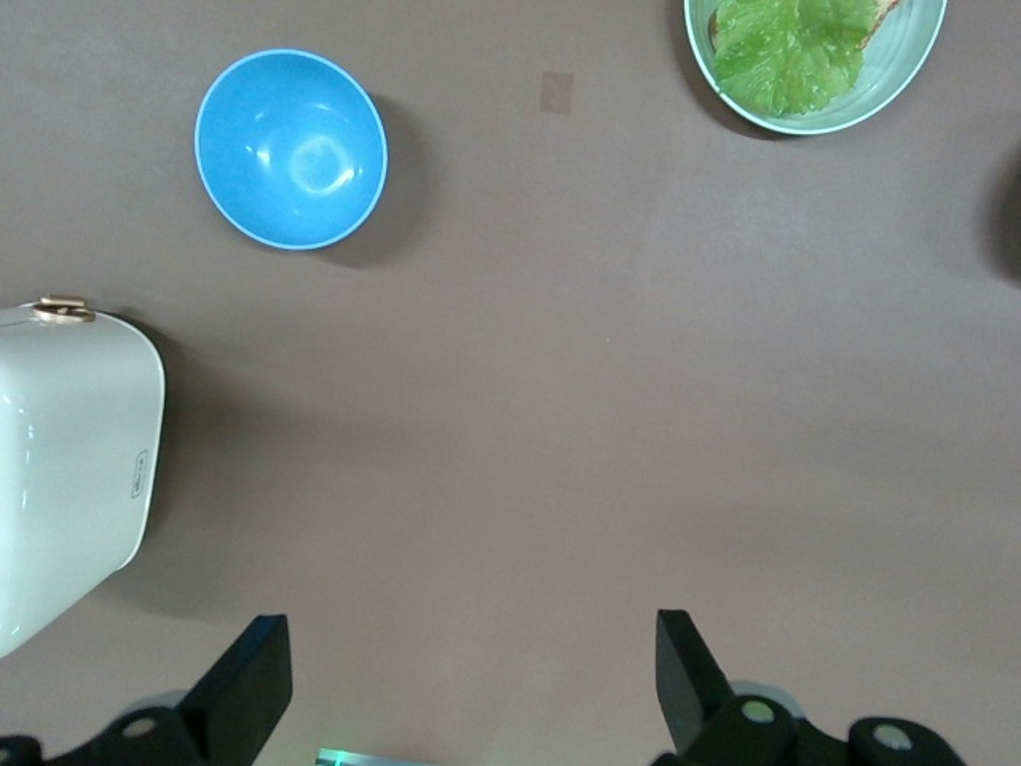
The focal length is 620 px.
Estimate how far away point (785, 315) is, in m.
0.528
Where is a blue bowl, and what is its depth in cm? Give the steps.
Position in the image: (289, 131)
Edge pixels: (224, 215), (356, 83)
Size in pixels = √((356 - 224)² + (215 - 83)²) = 187 px
Real size ≈ 13.4 cm
Distance = focal length · real size / size in pixels = 620 · 13.4 / 187 = 44.4 cm
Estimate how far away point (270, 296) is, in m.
0.510
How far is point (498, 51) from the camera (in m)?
0.475
